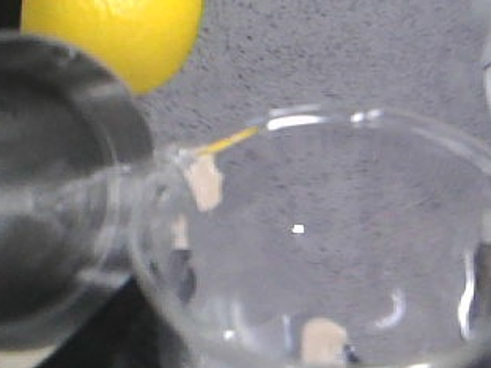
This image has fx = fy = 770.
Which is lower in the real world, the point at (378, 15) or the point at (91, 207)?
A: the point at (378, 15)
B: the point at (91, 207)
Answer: A
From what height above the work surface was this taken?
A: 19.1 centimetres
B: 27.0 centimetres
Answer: B
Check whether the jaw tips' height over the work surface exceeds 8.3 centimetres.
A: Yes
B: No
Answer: A
